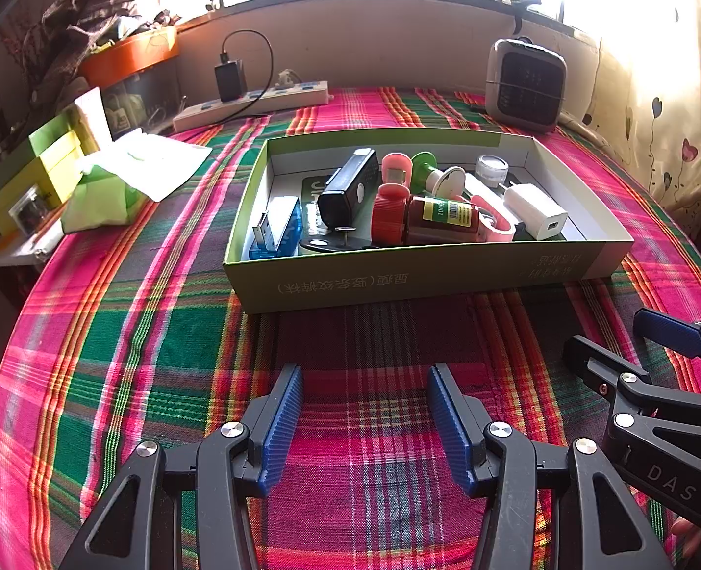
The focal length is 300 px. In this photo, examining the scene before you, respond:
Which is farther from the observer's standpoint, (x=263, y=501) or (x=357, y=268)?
(x=357, y=268)

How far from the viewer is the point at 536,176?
0.232 m

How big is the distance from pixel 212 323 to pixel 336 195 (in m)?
0.099

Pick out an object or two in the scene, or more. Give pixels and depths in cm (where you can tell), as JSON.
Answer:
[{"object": "red bottle", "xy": [433, 216], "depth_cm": 14.8}, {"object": "black case", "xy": [349, 186], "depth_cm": 17.4}, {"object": "white charger", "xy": [535, 210], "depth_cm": 16.9}, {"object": "tissue pack", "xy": [100, 195]}, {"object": "small grey heater", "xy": [526, 85], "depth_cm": 29.7}]

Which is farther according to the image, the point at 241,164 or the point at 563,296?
the point at 241,164

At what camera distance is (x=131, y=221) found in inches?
8.75

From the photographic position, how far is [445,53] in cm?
43.8

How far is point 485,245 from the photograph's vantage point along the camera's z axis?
0.124 metres

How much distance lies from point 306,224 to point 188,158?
19.7 centimetres

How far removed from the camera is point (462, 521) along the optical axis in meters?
0.083

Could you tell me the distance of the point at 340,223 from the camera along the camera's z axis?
18.3cm

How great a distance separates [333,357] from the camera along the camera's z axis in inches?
5.27

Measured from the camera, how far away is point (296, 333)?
0.468 ft

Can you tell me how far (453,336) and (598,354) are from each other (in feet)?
0.239

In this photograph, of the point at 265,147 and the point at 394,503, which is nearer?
the point at 394,503

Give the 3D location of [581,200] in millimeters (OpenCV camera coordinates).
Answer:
(179, -68, 179)

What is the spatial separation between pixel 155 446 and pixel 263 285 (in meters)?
0.084

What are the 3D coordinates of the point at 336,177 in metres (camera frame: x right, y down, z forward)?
(-0.010, -0.069, 0.185)
